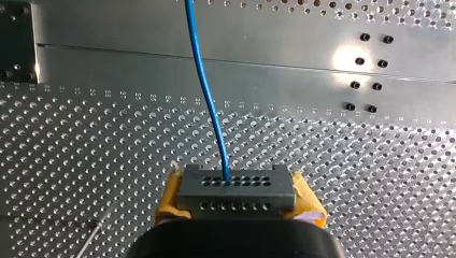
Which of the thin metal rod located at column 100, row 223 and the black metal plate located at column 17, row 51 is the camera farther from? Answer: the thin metal rod
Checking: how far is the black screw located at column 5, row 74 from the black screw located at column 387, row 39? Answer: 48.8 cm
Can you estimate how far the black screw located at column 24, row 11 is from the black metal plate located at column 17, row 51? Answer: 5.1 cm
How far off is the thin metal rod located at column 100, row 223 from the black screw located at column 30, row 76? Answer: 22.9 cm
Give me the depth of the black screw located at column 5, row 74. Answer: 41.7 cm
